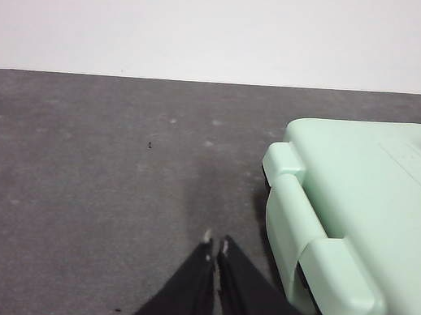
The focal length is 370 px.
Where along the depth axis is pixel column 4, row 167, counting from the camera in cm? 39.1 centimeters
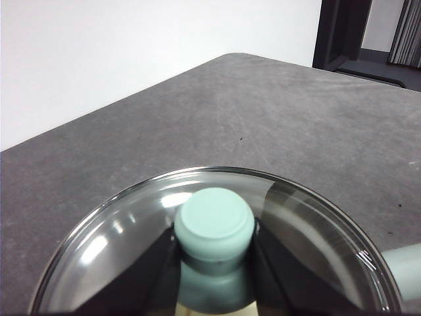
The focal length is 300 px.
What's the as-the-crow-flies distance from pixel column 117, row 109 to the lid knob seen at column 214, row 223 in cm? 54.7 centimeters
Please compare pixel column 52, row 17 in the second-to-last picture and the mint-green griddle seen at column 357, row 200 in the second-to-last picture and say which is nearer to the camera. The mint-green griddle seen at column 357, row 200 in the second-to-last picture
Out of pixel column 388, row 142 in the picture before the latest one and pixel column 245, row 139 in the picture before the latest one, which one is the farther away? Pixel column 245, row 139 in the picture before the latest one
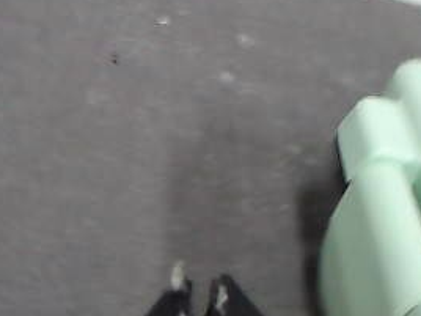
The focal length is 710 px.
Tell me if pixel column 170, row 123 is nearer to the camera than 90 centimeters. Yes
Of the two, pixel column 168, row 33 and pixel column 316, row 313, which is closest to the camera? Pixel column 316, row 313
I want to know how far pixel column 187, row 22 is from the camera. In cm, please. 53.4 centimeters
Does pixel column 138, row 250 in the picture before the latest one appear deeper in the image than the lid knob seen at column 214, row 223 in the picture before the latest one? Yes
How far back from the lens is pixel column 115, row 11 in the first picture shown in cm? 63.4 centimeters
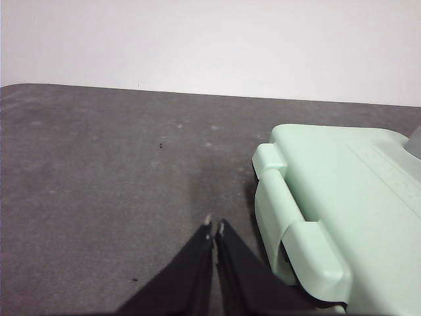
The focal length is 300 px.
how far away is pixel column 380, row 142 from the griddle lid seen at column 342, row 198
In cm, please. 13.9 centimeters
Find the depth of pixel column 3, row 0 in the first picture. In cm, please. 61.0 centimeters
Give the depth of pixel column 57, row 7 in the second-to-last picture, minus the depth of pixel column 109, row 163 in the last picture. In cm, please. 9.2 centimeters
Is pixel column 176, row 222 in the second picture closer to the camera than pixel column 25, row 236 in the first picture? Yes
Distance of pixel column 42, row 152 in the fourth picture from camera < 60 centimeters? Yes
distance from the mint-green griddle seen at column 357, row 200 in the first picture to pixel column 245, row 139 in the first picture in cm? 27.7 centimeters
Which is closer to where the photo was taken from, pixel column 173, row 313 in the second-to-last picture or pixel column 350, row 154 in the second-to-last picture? Pixel column 173, row 313 in the second-to-last picture
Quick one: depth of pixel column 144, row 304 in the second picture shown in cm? 7.2 centimeters
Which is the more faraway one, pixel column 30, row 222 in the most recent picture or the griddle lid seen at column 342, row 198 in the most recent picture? Pixel column 30, row 222 in the most recent picture
